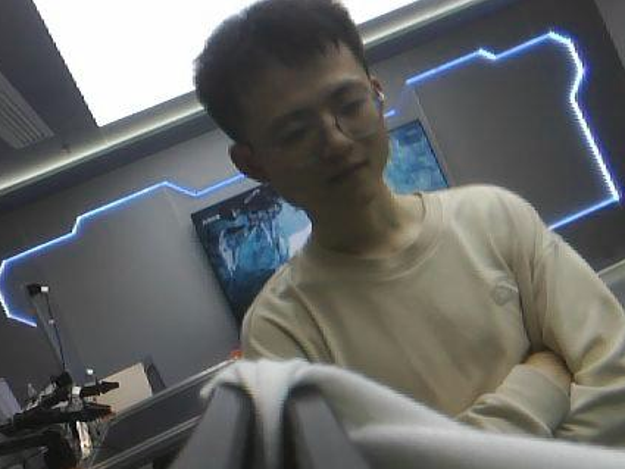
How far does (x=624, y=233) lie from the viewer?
15.195ft

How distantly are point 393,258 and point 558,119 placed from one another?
3.97 m

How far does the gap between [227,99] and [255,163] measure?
0.08 metres

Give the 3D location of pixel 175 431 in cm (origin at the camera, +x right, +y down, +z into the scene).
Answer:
(-41.6, 60.1, 218.8)

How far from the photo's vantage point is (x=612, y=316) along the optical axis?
0.83 meters

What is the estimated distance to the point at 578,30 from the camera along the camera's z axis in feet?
14.94

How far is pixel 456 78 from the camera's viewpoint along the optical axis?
14.509 ft

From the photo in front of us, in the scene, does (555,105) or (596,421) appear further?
(555,105)

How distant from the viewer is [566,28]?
4.54 metres

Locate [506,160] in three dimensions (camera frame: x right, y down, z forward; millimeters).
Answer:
(1150, -438, 4435)

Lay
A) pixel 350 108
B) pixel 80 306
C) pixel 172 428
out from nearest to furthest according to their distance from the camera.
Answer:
pixel 350 108 < pixel 172 428 < pixel 80 306

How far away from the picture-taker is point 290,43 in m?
0.73

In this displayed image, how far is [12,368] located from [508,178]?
309.4 centimetres

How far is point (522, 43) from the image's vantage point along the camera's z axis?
4.48 meters

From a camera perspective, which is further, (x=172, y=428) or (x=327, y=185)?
(x=172, y=428)

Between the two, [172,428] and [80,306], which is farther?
[80,306]

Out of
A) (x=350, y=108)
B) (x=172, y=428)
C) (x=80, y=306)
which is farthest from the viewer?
(x=80, y=306)

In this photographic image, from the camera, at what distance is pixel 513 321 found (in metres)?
0.83

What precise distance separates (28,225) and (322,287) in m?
3.71

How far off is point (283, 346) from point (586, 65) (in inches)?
167.05

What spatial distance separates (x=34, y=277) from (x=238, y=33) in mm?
3747

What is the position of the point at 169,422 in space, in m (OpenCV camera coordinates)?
(-0.460, 0.609, 2.319)

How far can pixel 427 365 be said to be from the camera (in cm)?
79.0
